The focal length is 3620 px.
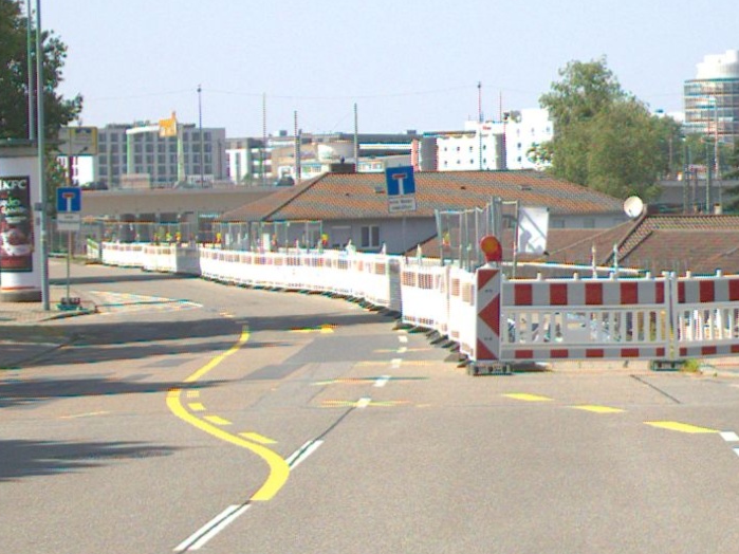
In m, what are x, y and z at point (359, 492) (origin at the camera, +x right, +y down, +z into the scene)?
(-0.06, 1.30, 22.17)

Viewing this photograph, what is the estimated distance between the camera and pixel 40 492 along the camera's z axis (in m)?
22.8

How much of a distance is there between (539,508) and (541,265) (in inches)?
1059

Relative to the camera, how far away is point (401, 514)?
20.4m

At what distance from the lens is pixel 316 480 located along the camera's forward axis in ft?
76.4

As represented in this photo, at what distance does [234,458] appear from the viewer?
1004 inches

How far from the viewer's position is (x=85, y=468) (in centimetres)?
2491

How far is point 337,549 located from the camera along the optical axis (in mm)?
18162

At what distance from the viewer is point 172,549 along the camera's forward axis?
1843cm

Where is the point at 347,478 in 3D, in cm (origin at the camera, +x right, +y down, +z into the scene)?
(-14, 129, 2338)

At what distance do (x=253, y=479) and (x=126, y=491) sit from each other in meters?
1.09

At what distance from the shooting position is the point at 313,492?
73.0 feet

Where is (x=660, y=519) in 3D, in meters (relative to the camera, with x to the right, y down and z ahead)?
(1.58, 1.31, 19.61)

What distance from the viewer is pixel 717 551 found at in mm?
17781
